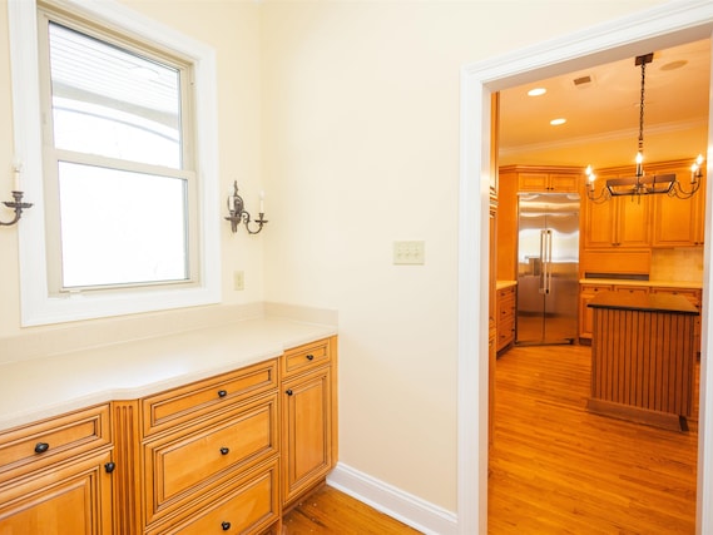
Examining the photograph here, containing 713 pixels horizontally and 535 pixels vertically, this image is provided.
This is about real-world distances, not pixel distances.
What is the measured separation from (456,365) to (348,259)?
2.57ft

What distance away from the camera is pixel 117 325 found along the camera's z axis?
1.75 m

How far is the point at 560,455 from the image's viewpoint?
247 cm

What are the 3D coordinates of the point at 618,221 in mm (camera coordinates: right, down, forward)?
(3588, -636, 5177)

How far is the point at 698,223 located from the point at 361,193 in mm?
4962

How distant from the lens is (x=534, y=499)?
6.69ft

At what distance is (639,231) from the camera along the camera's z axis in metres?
5.06

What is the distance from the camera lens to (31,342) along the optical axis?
4.90 feet

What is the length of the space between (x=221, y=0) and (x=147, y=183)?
118 centimetres

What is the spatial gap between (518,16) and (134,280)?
214 centimetres

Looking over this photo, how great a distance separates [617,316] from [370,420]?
233 cm

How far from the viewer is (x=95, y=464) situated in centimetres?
116

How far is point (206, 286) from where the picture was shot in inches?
84.1

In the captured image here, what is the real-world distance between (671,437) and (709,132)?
2.46 metres

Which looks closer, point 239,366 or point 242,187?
point 239,366

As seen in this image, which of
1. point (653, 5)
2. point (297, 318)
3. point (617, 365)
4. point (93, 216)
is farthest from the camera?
point (617, 365)

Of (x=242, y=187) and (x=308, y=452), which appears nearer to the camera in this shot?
(x=308, y=452)

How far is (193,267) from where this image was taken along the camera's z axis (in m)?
2.13

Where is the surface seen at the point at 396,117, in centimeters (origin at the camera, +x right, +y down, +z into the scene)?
(20, -75, 186)

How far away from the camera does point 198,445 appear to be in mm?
1416

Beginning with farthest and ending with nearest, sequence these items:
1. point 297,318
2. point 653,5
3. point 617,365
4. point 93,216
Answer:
point 617,365 → point 297,318 → point 93,216 → point 653,5

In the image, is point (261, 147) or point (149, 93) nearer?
point (149, 93)

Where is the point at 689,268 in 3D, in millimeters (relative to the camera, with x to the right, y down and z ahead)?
(4375, 16, 4980)
